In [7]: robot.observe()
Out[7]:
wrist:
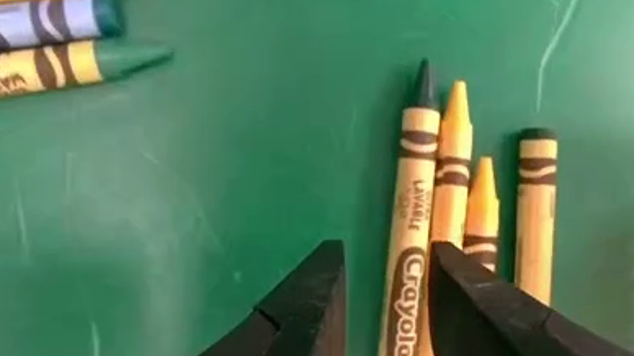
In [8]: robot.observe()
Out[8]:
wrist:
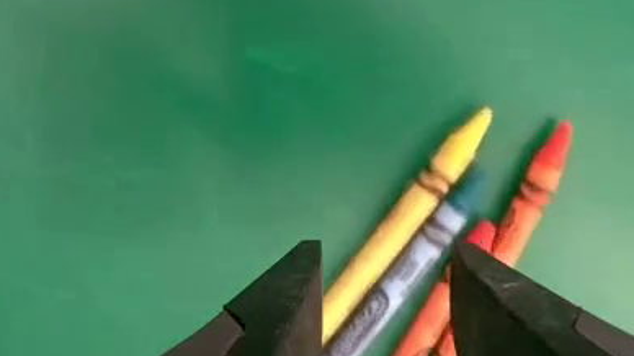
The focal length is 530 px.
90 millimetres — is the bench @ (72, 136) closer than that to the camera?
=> no
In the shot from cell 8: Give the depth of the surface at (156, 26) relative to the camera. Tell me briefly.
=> That's 135 millimetres.
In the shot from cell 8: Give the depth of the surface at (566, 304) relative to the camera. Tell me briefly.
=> About 76 millimetres.
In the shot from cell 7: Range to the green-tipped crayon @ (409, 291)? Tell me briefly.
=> Its depth is about 117 millimetres.
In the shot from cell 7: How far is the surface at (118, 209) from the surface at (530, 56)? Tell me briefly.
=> Around 104 millimetres.
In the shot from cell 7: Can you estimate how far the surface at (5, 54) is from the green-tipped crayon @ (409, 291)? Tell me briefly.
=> Straight line: 97 millimetres.
